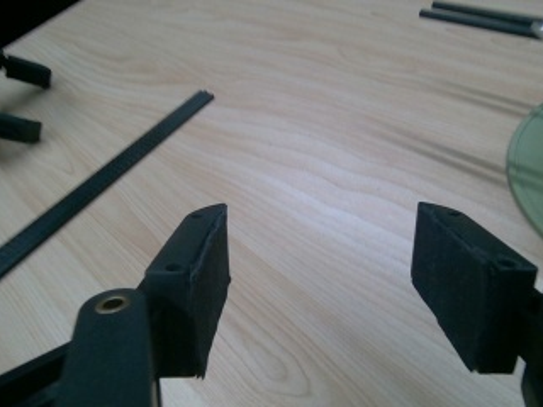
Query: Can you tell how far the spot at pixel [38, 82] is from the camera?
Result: It's 0.408m away.
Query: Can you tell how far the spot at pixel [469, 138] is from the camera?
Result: That's 0.237m.
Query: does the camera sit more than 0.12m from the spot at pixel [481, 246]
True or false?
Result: False.
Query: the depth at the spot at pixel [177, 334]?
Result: I'd say 0.070m.
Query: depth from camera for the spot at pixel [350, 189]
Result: It's about 0.237m away.
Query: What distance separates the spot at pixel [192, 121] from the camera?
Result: 0.319m or so.
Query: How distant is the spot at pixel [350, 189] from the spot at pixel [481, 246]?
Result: Best guess: 0.167m.
